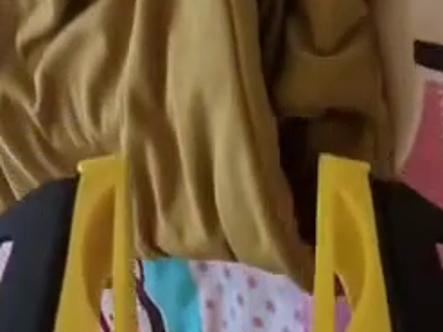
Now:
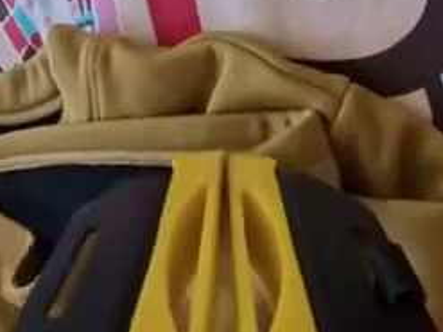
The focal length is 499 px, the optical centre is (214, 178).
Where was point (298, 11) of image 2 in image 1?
out of view
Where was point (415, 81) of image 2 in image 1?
out of view
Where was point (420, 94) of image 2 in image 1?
out of view
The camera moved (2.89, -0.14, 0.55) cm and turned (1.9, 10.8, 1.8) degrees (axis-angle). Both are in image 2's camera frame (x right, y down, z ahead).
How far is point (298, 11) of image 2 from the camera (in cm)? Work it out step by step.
In image 1: out of view, so can't triangulate
Estimated depth ≈ 16.0 cm
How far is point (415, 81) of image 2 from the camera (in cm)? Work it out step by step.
In image 1: out of view, so can't triangulate
Estimated depth ≈ 14.8 cm
